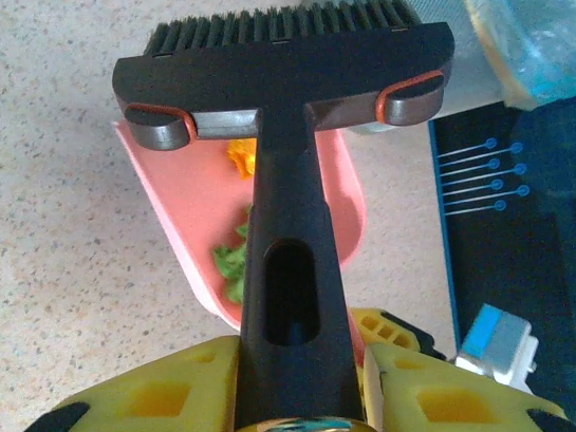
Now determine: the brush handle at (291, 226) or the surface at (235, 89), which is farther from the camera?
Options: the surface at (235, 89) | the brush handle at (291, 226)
the surface at (235, 89)
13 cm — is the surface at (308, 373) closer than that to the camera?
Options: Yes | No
Yes
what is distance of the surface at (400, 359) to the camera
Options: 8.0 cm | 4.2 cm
8.0 cm
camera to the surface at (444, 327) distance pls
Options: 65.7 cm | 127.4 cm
65.7 cm
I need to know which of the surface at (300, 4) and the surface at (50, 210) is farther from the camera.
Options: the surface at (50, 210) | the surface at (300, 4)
the surface at (300, 4)
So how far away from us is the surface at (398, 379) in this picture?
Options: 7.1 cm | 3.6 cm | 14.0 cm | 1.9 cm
7.1 cm
